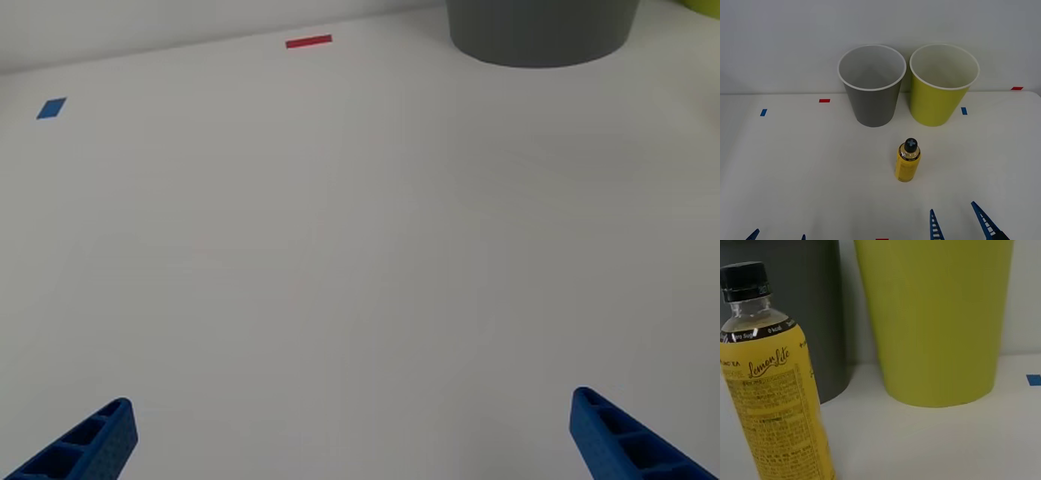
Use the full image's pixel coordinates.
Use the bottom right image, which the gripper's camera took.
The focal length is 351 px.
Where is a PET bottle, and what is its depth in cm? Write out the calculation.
Location: (776, 409)
Edge pixels: (732, 401), (815, 383)
Size in pixels = √((815 - 732)² + (401 - 383)²) = 85 px
Physical size ≈ 6.0 cm
Depth = focal length · physical size / size in pixels = 351 · 6.0 / 85 = 24.8 cm
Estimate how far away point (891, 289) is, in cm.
38.9
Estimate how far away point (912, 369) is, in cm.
43.5
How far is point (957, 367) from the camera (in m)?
0.423
